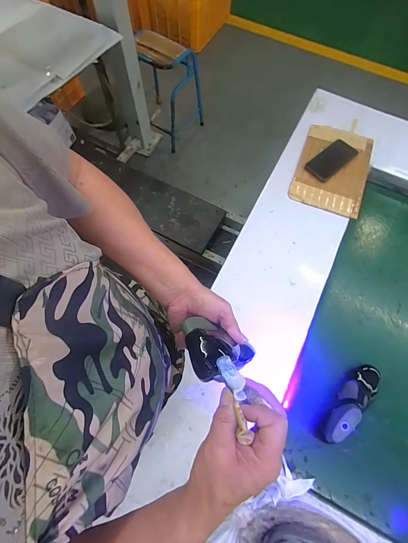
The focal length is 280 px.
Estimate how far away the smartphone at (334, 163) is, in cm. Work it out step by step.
Opposite edges: (312, 176), (349, 144)
Actual span across the view ≈ 14.1 cm
Apparent span = √((349 − 312)² + (176 − 144)²) = 49 px
Distance from the camera = focal length × actual span / apparent span = 280 × 14.1 / 49 = 80.6 cm
